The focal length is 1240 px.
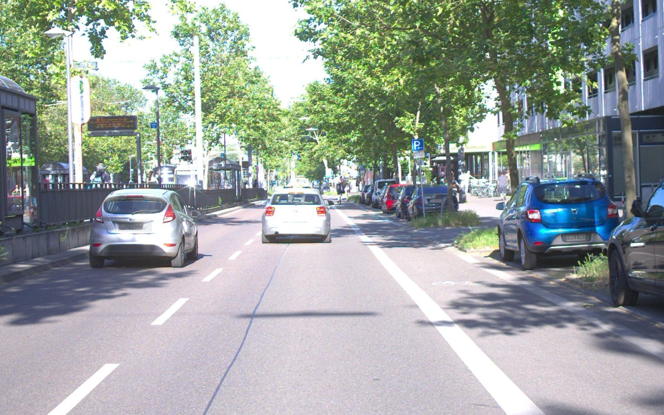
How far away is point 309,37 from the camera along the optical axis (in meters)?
27.5

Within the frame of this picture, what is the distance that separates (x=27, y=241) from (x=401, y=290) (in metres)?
7.67

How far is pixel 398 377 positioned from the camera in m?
9.76

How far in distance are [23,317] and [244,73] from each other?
58420 mm

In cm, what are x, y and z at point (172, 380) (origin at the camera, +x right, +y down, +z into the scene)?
(-124, 134, 968)

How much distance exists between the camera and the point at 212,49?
7012 centimetres

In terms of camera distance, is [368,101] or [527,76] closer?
[527,76]

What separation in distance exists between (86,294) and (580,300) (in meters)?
6.55

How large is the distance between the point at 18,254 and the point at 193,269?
3024 millimetres

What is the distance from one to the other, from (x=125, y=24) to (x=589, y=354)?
2352cm

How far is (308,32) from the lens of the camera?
27.4 meters

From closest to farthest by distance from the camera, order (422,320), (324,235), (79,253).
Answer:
1. (422,320)
2. (79,253)
3. (324,235)

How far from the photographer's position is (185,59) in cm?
7133

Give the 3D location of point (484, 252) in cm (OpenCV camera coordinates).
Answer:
(325, 95, 2651)

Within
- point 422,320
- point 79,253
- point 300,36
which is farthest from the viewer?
point 300,36

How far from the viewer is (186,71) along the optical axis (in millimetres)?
72410

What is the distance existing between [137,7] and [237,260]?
12624 millimetres

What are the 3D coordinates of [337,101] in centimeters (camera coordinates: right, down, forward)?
(28, -557, 6548)

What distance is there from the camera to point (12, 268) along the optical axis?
20.0 meters

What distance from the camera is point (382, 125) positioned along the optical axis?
63625mm

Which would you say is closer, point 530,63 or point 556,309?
point 556,309

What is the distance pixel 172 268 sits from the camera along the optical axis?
21861 millimetres

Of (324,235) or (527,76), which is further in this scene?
(324,235)
